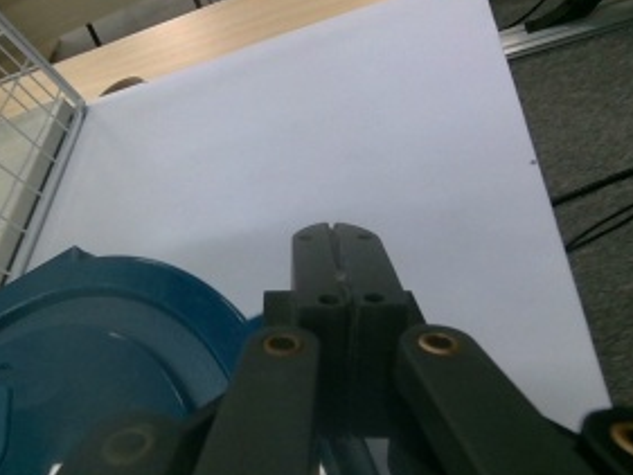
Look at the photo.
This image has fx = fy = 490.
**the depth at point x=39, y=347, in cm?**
15.0

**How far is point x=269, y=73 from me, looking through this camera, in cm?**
25.7

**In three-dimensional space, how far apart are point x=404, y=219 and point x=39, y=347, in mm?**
130

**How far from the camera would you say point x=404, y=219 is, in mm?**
181

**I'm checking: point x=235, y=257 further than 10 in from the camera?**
no

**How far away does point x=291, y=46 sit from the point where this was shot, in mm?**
262

